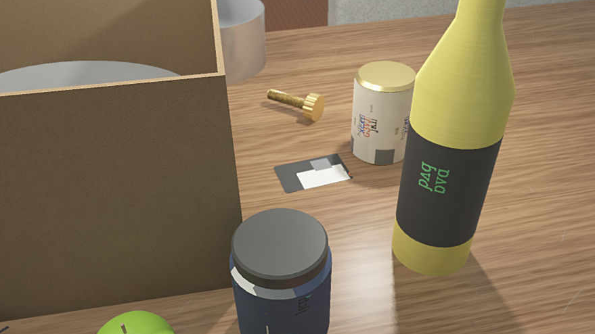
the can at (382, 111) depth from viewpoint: 55.1cm
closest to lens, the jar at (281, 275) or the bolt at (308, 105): the jar
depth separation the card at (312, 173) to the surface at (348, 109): 11.9cm
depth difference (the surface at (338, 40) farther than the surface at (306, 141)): 26.1cm
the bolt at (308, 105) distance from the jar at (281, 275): 36.7cm
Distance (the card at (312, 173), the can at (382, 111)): 11.3cm
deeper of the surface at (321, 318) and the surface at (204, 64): the surface at (204, 64)
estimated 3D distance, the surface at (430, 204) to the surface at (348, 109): 32.0cm
